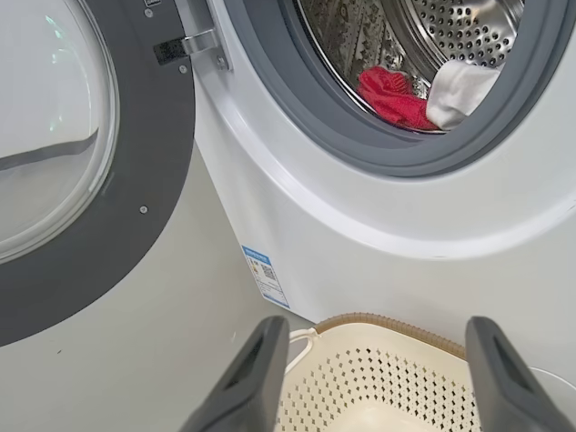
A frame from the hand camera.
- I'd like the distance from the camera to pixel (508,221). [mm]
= 361
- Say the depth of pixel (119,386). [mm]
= 757
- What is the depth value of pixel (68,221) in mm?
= 504
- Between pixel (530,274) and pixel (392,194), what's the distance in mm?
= 161
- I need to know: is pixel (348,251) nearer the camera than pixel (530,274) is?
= nope
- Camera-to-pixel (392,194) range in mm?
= 456
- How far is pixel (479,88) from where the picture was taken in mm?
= 415
